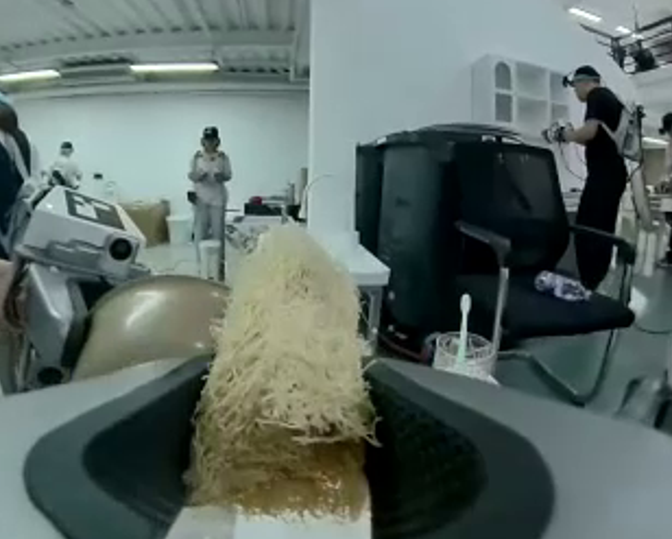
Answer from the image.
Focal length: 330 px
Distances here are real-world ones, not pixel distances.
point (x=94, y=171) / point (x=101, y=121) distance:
0.84 m.
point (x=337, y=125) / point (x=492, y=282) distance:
1.16 m.
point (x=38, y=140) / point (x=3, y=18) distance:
2.51 m.
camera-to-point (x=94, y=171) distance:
4.33 m.
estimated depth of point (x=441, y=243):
1.37 m.
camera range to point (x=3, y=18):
1.83 m.
